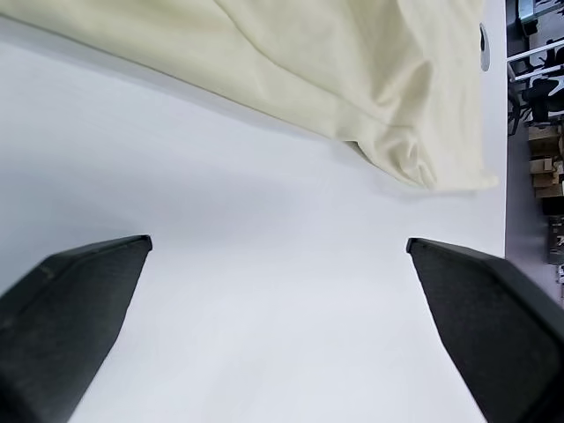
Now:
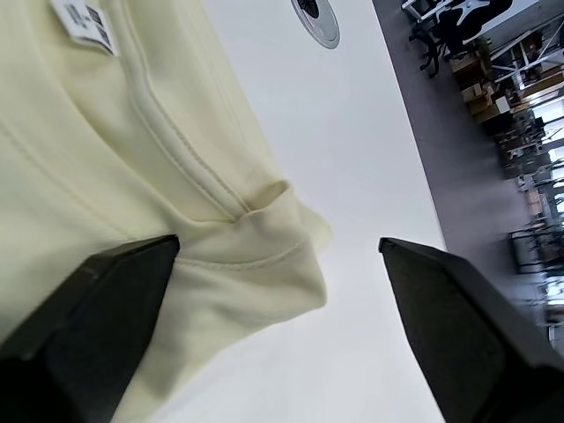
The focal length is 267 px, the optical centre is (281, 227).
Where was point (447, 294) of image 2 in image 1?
on the gripper
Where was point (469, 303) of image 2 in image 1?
on the gripper
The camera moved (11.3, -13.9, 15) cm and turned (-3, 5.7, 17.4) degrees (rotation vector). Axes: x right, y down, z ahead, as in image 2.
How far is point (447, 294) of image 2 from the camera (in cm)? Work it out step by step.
Match in image 1: it moves with the camera, so can't triangulate
Estimated depth: about 6.3 cm
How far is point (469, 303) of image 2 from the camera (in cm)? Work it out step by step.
Match in image 1: it moves with the camera, so can't triangulate
Estimated depth: about 5.7 cm
